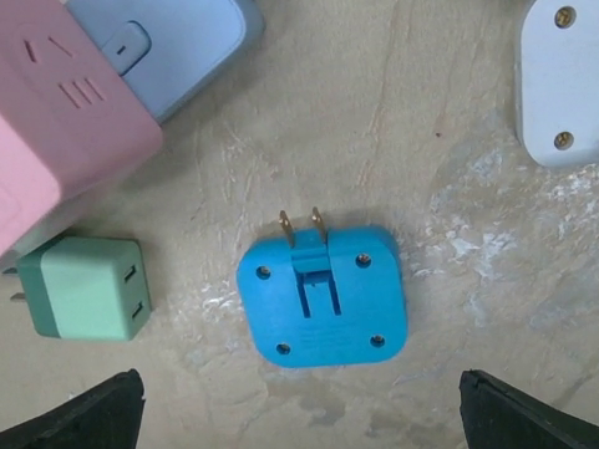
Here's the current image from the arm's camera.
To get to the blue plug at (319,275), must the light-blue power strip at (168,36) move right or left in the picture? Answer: Right
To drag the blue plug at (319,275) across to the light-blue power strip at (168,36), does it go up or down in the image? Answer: Up
